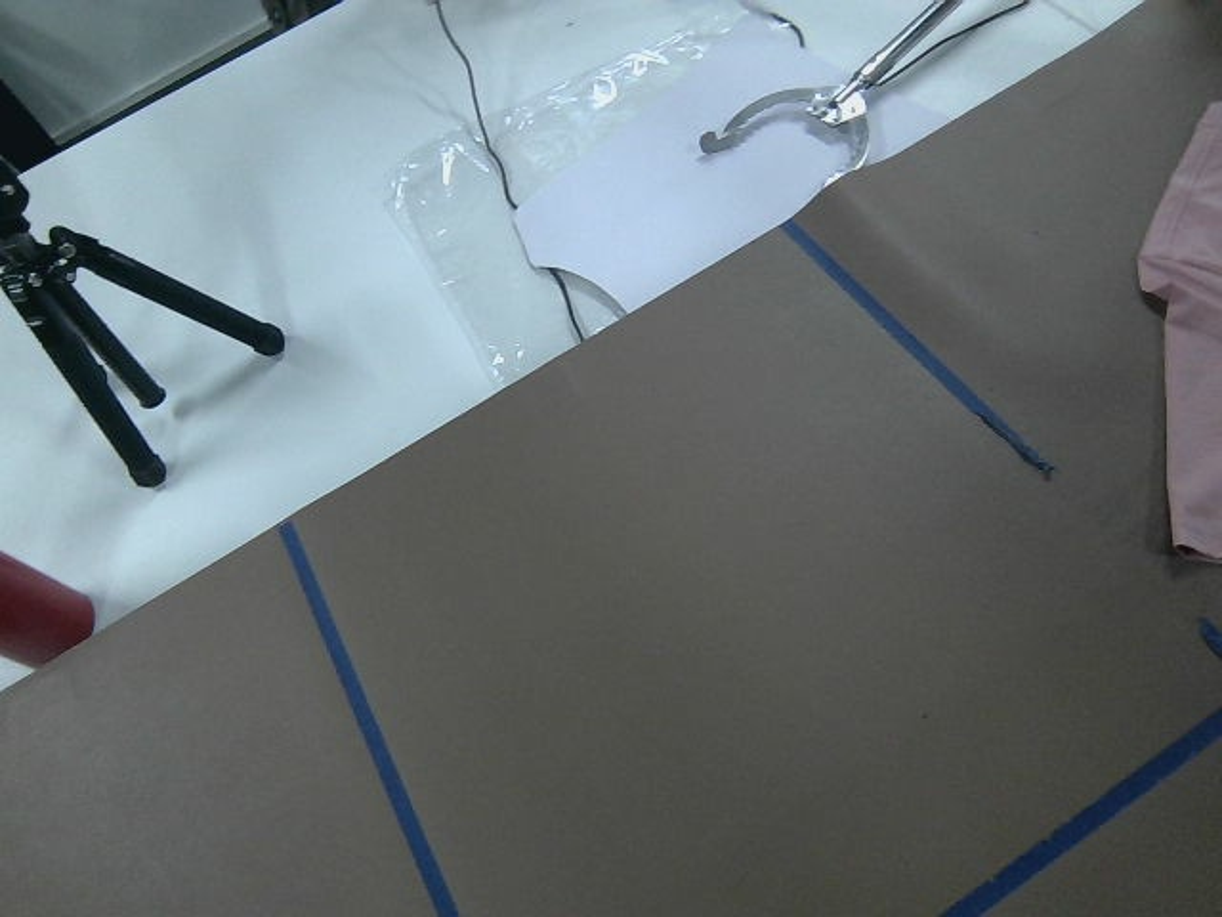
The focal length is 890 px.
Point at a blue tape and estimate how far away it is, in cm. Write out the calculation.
Location: (846, 281)
Edge pixels: (784, 223), (1049, 474)
Size in pixels = sqrt((1049 - 784)**2 + (474 - 223)**2) = 365 px
True size ~ 25.0 cm
Depth = focal length * true size / size in pixels = 890 * 25.0 / 365 = 61.0 cm
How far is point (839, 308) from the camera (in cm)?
59.4
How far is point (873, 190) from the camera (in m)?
0.636
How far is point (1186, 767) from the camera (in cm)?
43.0
